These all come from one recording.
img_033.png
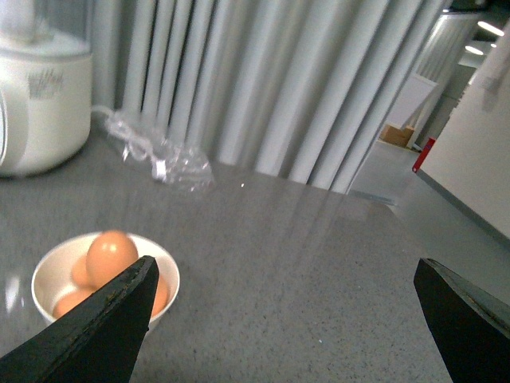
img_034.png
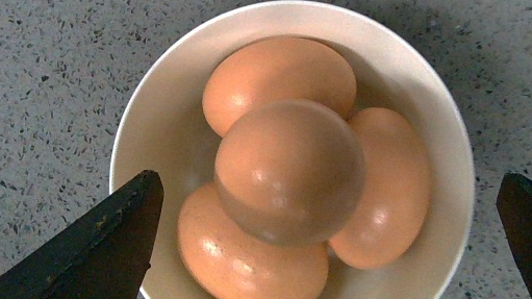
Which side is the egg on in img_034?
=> Right
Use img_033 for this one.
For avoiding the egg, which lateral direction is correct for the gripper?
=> Right
